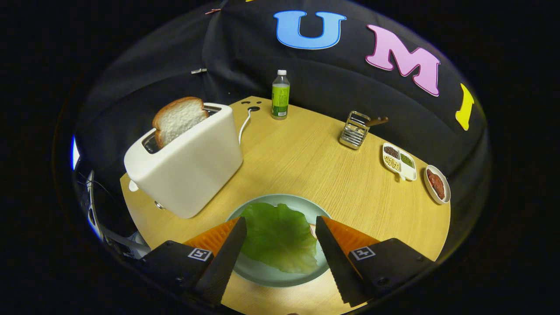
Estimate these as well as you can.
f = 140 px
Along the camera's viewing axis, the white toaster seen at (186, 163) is 0.170 metres out.
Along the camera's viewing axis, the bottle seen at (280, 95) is 0.436 metres out.
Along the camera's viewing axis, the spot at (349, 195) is 0.304 metres out.
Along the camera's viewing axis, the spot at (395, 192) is 0.311 metres out.
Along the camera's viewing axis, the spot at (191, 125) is 0.202 metres out.
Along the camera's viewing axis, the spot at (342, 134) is 0.433 metres out.
